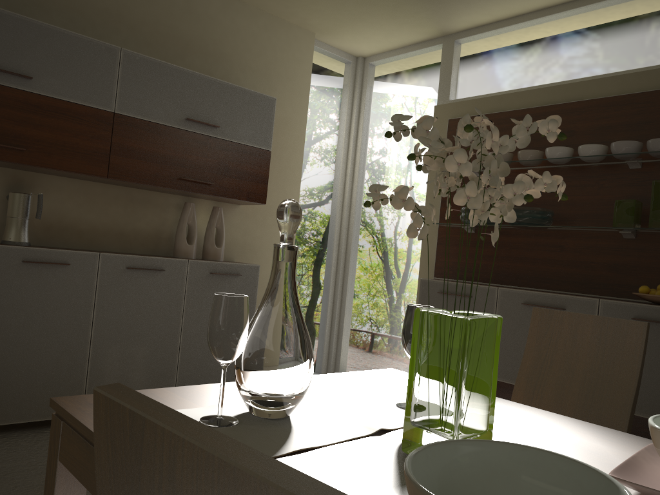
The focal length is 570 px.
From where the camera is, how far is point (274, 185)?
463 cm

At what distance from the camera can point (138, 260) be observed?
354cm

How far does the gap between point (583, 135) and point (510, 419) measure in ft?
9.15

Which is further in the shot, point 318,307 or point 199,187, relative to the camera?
point 318,307

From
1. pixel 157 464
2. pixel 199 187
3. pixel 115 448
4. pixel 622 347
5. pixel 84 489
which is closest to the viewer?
pixel 157 464

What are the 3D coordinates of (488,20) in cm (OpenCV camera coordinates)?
(119, -169, 428)

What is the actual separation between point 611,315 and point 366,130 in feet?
9.41

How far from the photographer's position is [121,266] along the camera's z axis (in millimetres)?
3468

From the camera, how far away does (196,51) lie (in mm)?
4103

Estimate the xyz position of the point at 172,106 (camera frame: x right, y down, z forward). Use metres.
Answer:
(-1.00, -0.90, 3.64)

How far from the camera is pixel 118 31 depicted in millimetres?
3722

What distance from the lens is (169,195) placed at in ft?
13.2

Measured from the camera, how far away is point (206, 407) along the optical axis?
44.7 inches

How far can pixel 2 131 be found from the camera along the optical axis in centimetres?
301

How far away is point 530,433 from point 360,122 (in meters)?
4.36

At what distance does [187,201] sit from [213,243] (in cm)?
38

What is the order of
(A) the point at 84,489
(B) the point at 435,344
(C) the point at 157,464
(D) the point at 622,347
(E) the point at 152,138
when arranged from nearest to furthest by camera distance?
(C) the point at 157,464, (B) the point at 435,344, (A) the point at 84,489, (D) the point at 622,347, (E) the point at 152,138

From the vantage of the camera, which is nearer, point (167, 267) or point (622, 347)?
point (622, 347)

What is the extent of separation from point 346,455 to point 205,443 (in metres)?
0.72

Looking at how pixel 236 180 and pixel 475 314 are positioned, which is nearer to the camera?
pixel 475 314

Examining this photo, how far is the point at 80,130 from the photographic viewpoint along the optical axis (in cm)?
327

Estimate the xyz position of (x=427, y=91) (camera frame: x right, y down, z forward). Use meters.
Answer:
(0.80, -1.30, 4.74)

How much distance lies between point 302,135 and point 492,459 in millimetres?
4273
